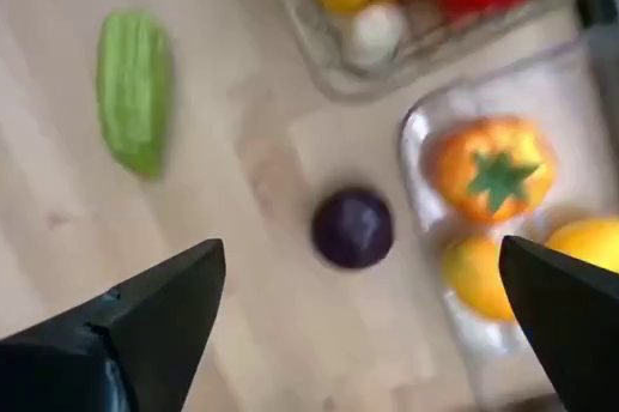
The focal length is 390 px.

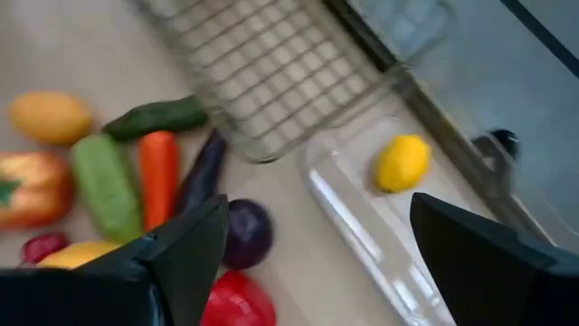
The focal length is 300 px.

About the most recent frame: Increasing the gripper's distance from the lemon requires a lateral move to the left.
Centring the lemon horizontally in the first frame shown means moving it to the left.
